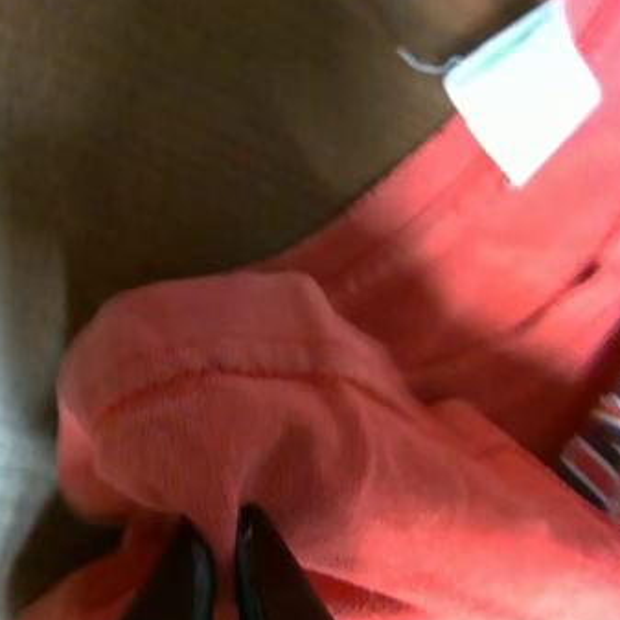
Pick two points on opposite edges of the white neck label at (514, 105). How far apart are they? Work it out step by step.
Real span: about 3.6 cm
Opposite edges: (475, 135), (581, 55)
Span in pixels = sqrt((581 - 475)^2 + (135 - 55)^2) = 133 px
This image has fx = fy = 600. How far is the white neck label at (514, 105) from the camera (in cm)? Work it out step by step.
Distance = focal length * real span / span in pixels = 600 * 3.6 / 133 = 16.2 cm
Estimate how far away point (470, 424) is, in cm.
16.6
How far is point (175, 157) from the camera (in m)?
0.137
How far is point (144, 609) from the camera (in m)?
0.062
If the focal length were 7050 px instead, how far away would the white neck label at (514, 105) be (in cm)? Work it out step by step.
Distance = focal length * real span / span in pixels = 7050 * 3.6 / 133 = 190.8 cm
